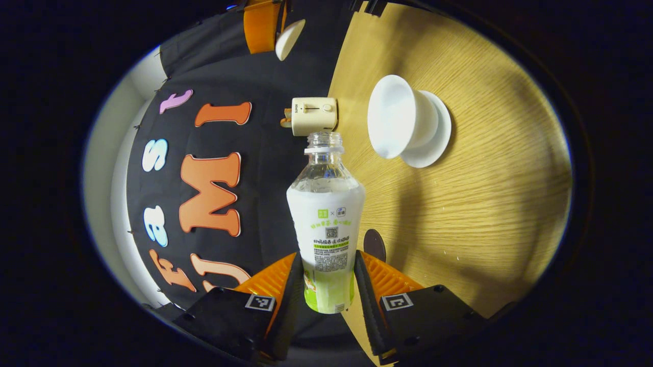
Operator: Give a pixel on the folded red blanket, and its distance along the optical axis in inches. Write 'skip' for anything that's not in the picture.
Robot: skip
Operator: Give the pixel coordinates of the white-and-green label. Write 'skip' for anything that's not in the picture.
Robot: (326, 224)
